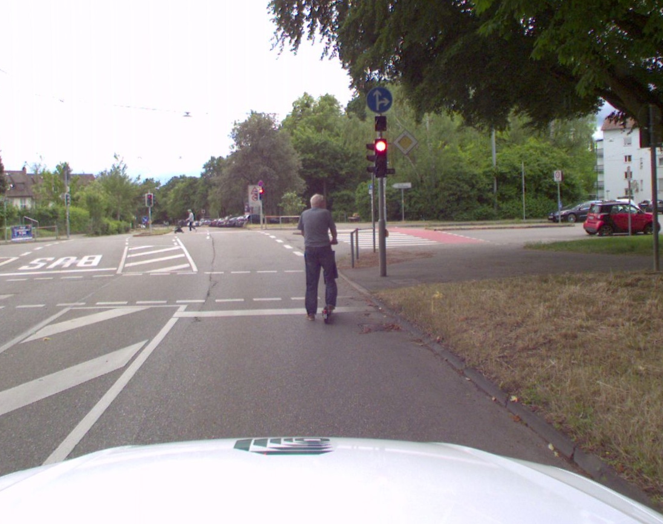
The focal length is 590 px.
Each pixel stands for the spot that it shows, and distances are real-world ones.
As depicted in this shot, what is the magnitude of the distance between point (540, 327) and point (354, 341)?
2095mm

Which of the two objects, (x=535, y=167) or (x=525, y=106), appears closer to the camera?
(x=525, y=106)

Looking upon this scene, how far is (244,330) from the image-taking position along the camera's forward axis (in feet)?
25.5

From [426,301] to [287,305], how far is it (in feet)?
8.42

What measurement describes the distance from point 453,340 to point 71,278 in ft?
36.1

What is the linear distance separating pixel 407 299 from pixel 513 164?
38.8 meters

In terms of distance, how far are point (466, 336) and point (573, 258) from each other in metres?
9.73

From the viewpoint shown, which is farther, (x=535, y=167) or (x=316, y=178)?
(x=316, y=178)

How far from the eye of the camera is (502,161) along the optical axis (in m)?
45.1

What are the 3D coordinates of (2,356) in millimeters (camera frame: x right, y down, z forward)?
(-3674, 1035, 6264)

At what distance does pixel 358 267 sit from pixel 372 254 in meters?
4.15

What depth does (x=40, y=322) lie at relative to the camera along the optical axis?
8392 mm

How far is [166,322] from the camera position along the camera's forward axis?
8.24 meters

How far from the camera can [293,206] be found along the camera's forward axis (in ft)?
162

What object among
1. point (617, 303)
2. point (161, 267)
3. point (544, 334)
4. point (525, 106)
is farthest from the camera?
point (525, 106)

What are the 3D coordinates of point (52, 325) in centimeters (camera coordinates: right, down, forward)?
(-399, 89, 804)

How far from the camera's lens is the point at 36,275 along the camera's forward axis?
15.2m

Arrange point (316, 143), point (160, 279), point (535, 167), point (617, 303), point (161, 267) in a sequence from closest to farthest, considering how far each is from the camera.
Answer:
1. point (617, 303)
2. point (160, 279)
3. point (161, 267)
4. point (535, 167)
5. point (316, 143)

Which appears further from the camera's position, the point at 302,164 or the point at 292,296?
the point at 302,164

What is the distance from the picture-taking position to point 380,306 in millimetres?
9609

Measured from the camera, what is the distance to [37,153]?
74.4 meters

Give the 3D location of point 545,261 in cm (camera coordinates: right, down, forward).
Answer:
(517, -7, 1511)

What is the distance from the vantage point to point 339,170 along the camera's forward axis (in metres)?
62.2
